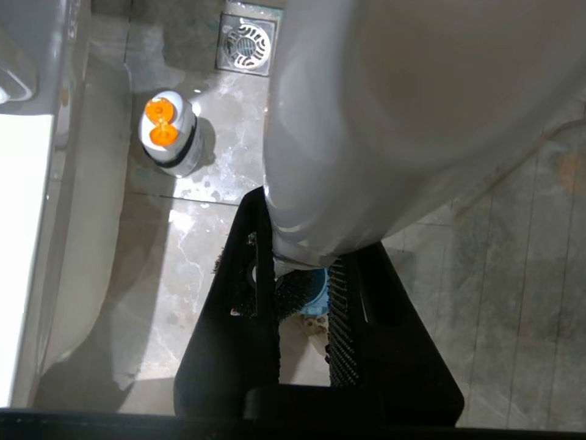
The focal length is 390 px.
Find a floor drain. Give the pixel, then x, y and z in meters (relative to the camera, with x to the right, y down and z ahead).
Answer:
(247, 44), at (-0.085, -0.322, 0.712)

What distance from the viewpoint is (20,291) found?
271 millimetres

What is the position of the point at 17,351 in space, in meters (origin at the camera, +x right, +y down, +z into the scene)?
(-0.205, 0.098, 0.273)

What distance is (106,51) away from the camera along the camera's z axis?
669mm

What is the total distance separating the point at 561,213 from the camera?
0.81 m

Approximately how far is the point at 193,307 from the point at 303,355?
0.22m

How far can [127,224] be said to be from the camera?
685mm

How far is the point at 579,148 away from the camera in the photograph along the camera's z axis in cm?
82.7

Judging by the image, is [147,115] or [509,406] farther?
[509,406]

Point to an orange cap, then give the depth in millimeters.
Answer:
[170,131], 435 millimeters

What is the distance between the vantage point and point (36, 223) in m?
0.27

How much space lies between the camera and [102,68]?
0.58m

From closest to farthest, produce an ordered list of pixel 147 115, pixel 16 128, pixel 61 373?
pixel 16 128
pixel 147 115
pixel 61 373

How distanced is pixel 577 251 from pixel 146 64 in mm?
898

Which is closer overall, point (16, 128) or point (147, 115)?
point (16, 128)

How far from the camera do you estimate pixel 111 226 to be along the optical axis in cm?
64.7

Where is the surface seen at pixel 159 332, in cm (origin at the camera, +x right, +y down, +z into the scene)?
(-24.2, 20.3, 69.0)

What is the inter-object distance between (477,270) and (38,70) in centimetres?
77.0

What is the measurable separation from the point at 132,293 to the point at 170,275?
7.5 centimetres
